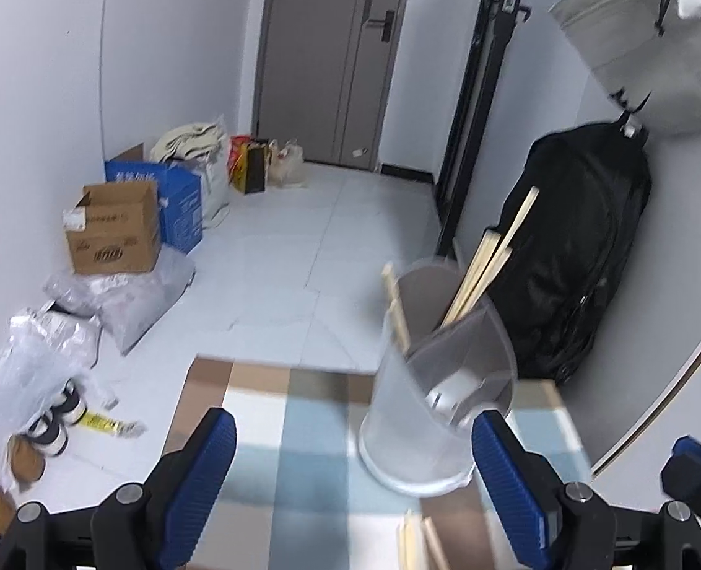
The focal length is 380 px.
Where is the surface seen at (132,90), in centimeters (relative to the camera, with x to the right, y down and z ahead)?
(-77.7, -72.3, 108.6)

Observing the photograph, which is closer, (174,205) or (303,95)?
(174,205)

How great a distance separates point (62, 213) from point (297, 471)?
3.260 feet

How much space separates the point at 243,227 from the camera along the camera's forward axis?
5.090 feet

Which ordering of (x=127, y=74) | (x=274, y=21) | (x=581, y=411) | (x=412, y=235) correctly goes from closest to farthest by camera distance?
(x=581, y=411) → (x=127, y=74) → (x=412, y=235) → (x=274, y=21)

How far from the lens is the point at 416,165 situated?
2.41 m

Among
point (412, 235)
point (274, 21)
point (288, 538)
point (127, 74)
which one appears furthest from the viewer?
point (274, 21)

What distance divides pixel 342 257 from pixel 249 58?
1572 millimetres

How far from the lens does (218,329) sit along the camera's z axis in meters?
1.04

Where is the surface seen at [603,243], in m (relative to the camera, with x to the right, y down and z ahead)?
(0.303, -0.056, 0.386)

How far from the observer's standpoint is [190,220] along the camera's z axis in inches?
49.83

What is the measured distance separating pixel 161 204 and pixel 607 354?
1230mm

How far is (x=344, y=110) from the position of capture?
2270 mm

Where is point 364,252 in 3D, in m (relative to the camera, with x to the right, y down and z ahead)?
(0.055, -0.130, 1.525)

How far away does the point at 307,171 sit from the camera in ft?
7.43

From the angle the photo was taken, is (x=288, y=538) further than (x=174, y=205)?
No

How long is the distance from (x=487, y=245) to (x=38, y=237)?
108.7 cm

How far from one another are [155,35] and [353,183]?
139.9cm

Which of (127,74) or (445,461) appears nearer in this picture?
(445,461)

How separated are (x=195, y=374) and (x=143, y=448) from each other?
0.49 metres

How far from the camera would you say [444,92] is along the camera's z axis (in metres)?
2.11

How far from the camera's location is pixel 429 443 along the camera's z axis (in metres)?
0.25

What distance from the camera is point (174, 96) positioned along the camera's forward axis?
4.603 feet
